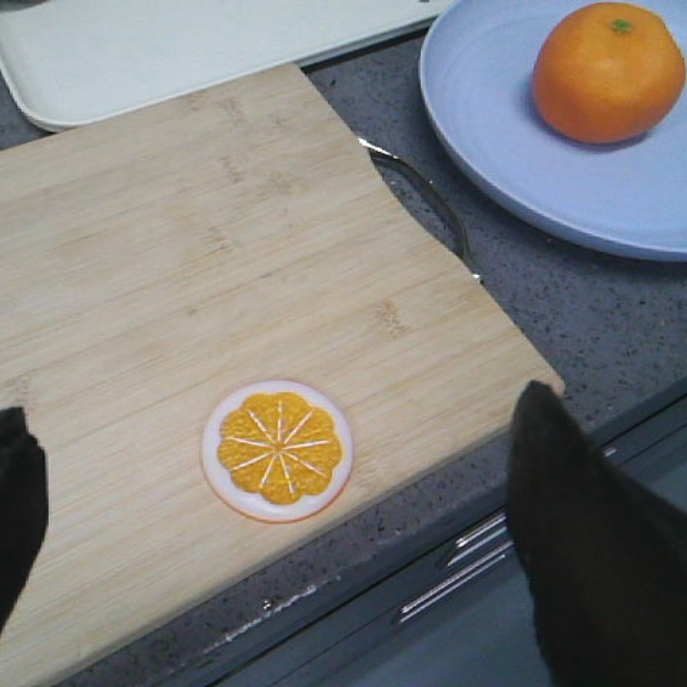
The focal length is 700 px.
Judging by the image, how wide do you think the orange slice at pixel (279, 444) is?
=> About 57 mm
